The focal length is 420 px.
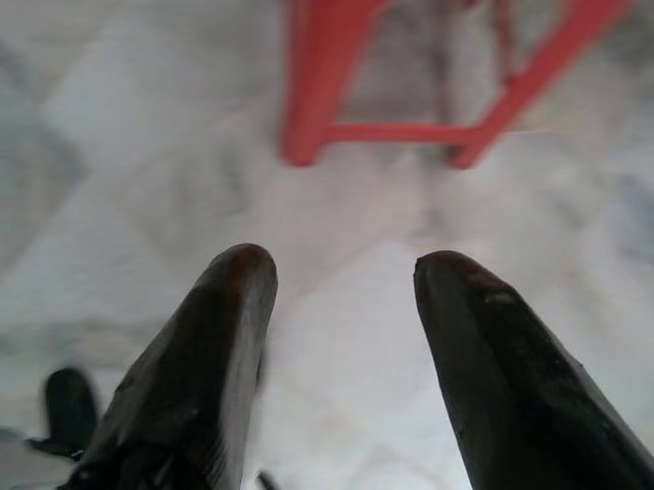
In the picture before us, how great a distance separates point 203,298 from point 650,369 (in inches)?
37.43

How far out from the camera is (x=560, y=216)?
2.517ft

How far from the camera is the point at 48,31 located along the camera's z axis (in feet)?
2.577

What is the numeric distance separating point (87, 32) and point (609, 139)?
1018 millimetres

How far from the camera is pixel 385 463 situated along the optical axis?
65.6 centimetres

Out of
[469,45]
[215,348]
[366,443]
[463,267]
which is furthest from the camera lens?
[469,45]

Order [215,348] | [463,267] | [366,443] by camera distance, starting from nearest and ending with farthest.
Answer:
[215,348]
[463,267]
[366,443]

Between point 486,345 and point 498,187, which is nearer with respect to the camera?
point 486,345

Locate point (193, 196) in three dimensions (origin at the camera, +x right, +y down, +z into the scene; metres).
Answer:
(-0.219, -0.073, 0.687)

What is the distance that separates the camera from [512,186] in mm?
751

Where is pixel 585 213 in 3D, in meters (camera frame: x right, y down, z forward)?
(0.488, -0.050, 0.775)

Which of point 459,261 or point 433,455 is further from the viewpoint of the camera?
point 433,455

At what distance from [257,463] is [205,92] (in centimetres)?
65.0

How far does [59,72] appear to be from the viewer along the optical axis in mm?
774

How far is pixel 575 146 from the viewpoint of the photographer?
0.780 m

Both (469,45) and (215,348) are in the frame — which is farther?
(469,45)

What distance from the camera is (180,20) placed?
0.805 m

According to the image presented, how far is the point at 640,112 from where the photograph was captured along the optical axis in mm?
791

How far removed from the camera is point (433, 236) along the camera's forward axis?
0.694m

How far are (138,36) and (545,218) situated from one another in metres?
0.844

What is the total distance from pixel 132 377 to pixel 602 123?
947 mm

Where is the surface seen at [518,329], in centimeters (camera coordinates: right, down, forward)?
(3.0, 1.4, 6.3)

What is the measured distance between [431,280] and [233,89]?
0.765m
